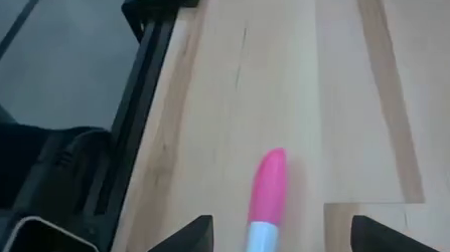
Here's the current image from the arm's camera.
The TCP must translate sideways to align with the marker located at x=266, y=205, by 0.4 cm left.
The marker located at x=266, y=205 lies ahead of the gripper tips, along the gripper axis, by 2.6 cm.
